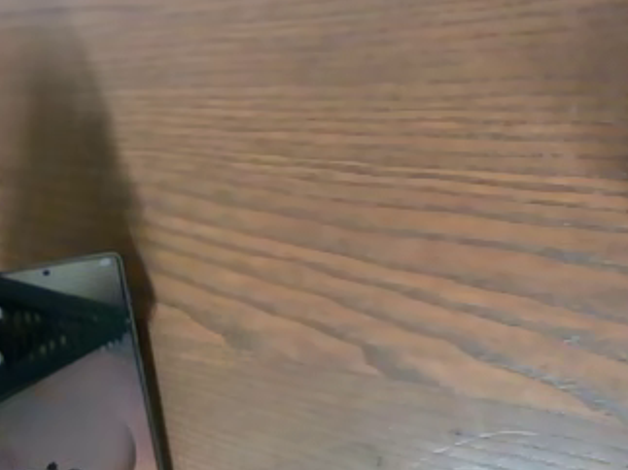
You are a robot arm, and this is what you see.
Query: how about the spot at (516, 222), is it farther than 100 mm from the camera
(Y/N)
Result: Y
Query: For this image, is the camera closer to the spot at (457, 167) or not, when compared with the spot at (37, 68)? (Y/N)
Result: Y
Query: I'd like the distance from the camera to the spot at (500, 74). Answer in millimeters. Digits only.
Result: 264
